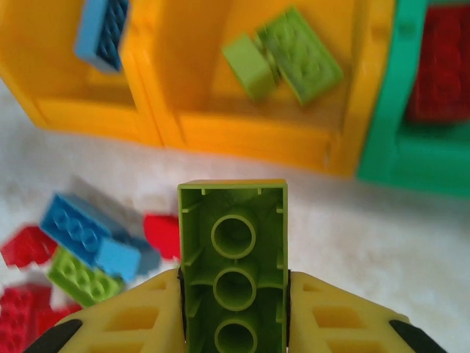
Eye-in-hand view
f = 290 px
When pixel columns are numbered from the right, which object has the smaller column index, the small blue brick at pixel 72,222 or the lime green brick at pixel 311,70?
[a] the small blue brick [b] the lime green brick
b
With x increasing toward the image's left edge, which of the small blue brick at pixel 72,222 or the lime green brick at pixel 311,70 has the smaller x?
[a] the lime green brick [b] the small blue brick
a
